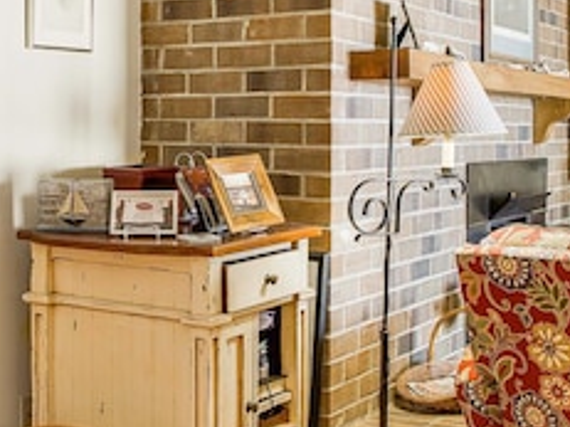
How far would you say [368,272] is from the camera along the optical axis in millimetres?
3740

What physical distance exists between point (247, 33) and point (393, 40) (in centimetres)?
48

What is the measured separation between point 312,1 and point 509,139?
1814 millimetres

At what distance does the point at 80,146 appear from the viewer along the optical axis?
11.5 feet

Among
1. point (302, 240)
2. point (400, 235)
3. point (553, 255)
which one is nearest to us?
point (553, 255)

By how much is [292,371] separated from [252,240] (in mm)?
485

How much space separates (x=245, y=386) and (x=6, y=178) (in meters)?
0.92

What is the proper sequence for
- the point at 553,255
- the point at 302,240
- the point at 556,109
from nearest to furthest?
the point at 553,255
the point at 302,240
the point at 556,109

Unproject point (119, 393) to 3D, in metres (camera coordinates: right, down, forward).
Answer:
(-0.45, 0.49, 3.07)

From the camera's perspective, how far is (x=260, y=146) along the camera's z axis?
11.6 feet

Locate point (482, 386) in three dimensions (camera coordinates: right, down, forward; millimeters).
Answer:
(516, 451, 3018)

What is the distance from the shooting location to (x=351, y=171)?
3.56 metres

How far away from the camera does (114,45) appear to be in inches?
144

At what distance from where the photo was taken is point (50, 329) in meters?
3.18

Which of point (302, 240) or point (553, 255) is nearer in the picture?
point (553, 255)

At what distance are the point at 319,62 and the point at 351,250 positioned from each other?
0.62 m

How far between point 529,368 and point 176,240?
0.96 meters

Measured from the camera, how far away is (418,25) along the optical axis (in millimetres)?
4023

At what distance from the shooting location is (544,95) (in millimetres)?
4911

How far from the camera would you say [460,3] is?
442 cm

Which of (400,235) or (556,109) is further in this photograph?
(556,109)

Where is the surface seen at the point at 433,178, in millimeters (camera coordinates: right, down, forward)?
(548, -132, 4196)
